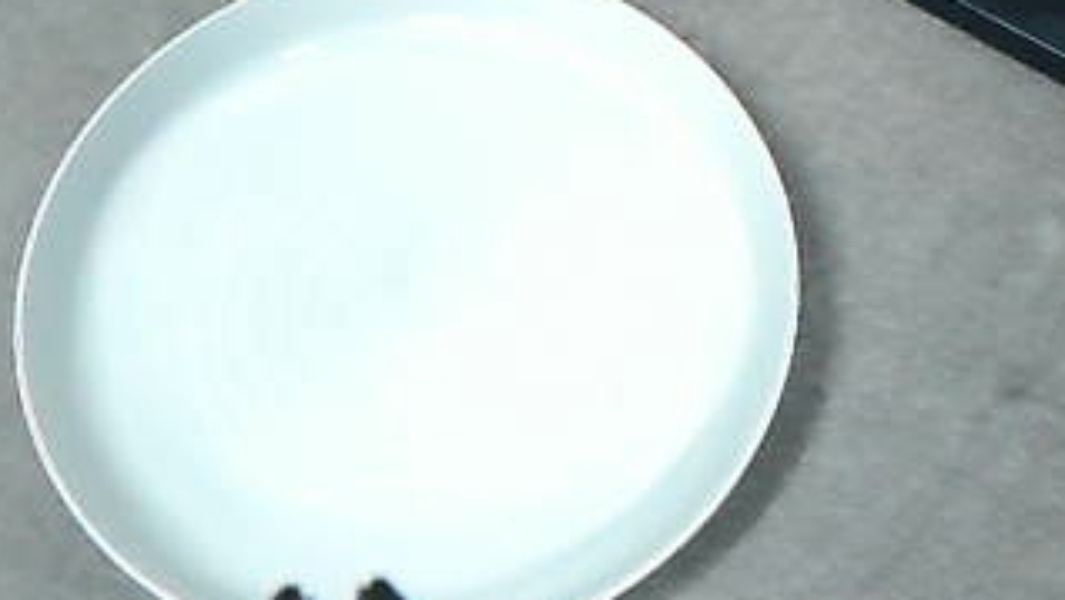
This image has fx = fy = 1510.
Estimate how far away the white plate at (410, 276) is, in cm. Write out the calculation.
Physical size ~ 18.4 cm
Opposite edges: (18, 306), (795, 306)
Size in pixels = 795 - 18 = 777 px
Depth = focal length * physical size / size in pixels = 1510 * 18.4 / 777 = 35.8 cm
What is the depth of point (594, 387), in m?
0.352
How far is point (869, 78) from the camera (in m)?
0.380
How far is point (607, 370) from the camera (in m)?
0.353
